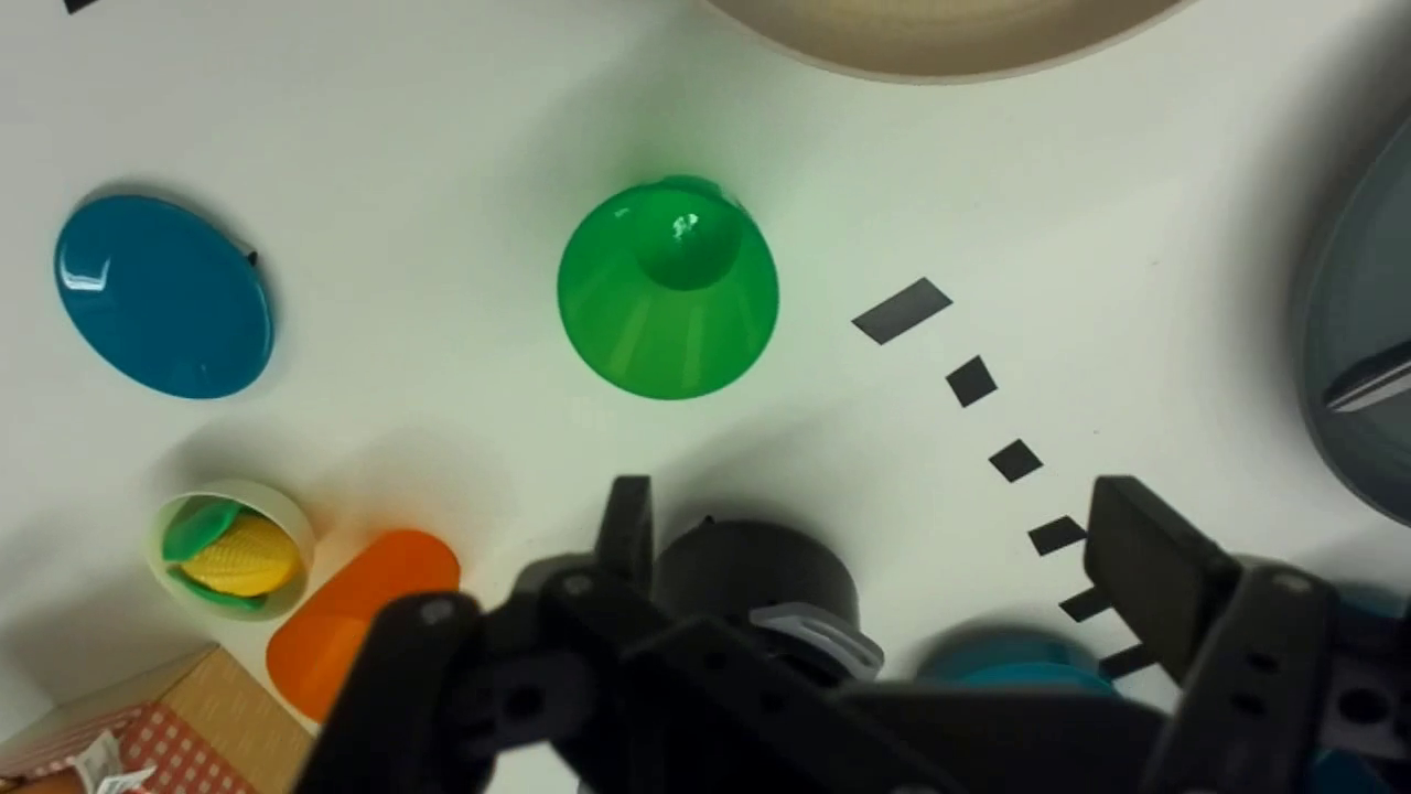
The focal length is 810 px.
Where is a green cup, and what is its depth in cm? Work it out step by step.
Pixel: (668, 331)
Endpoints: (565, 332), (769, 250)
Apparent span = sqrt((769 - 565)^2 + (332 - 250)^2) = 220 px
Real span: about 8.5 cm
Distance = focal length * real span / apparent span = 810 * 8.5 / 220 = 31.3 cm
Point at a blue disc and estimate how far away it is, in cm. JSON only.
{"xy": [167, 297], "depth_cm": 36.4}
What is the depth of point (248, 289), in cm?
36.0
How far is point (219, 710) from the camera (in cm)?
44.5
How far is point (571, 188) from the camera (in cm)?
33.8
